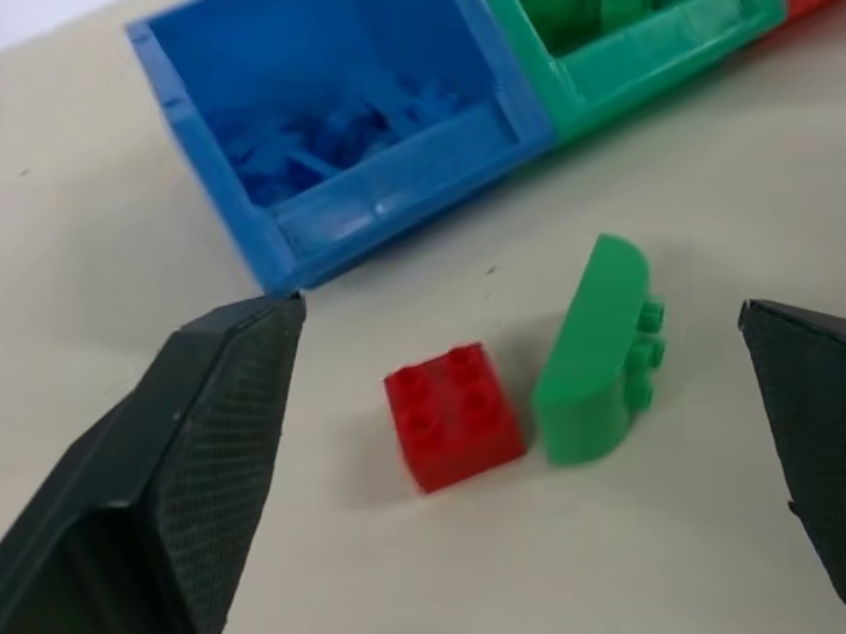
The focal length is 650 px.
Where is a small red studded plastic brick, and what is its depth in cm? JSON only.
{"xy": [452, 416], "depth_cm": 18.3}
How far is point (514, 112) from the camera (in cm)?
24.1
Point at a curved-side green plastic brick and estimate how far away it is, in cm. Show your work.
Pixel: (592, 350)
Edge pixels: (562, 466), (648, 263)
Size in pixels = sqrt((648 - 562)^2 + (466 - 263)^2) = 220 px
Actual size ≈ 6.5 cm
Depth = focal length * actual size / size in pixels = 650 * 6.5 / 220 = 19.2 cm
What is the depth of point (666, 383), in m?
0.19
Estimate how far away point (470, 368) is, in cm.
18.7
